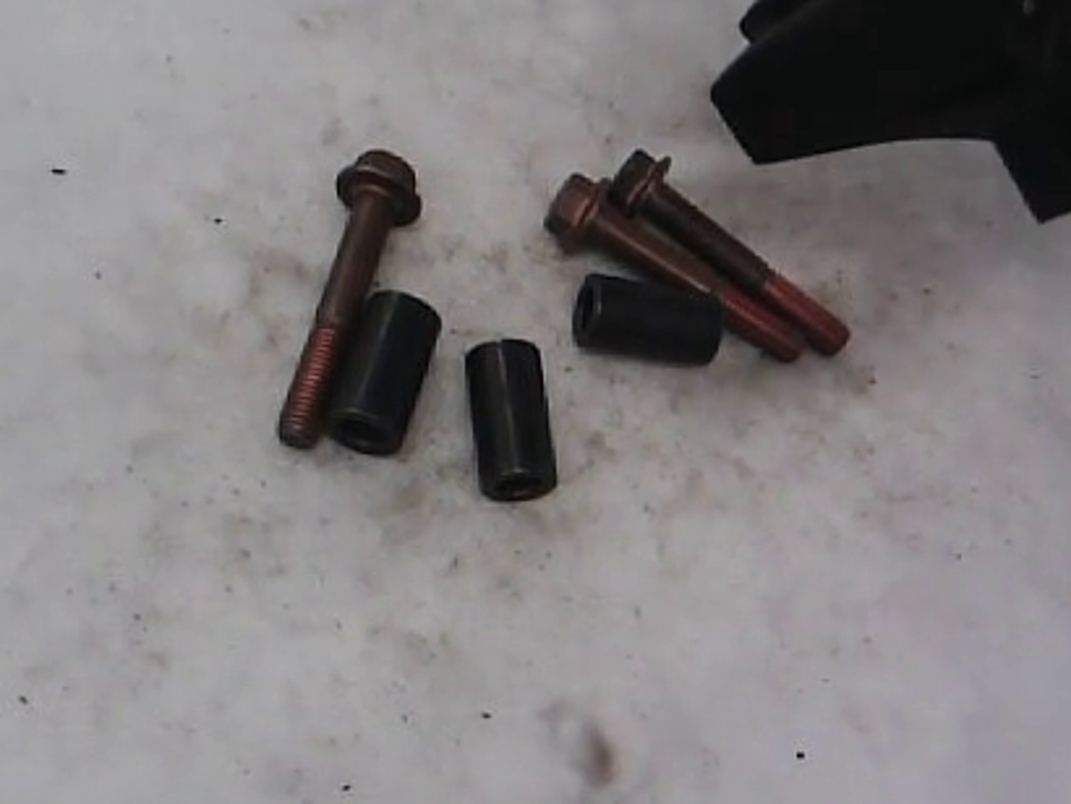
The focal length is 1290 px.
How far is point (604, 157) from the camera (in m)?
0.345
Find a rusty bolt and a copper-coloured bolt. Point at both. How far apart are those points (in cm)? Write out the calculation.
Rusty bolt: pixel (581, 215), depth ≈ 32.1 cm
Copper-coloured bolt: pixel (638, 189), depth ≈ 32.7 cm
Difference across the image ≈ 1.7 cm
Depth difference = 32.7 − 32.1 = 0.6 cm
Straight-line distance = √(difference across the image² + depth difference²) = √(1.7² + 0.6²) = 1.8 cm
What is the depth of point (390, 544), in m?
0.283
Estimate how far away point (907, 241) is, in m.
0.371
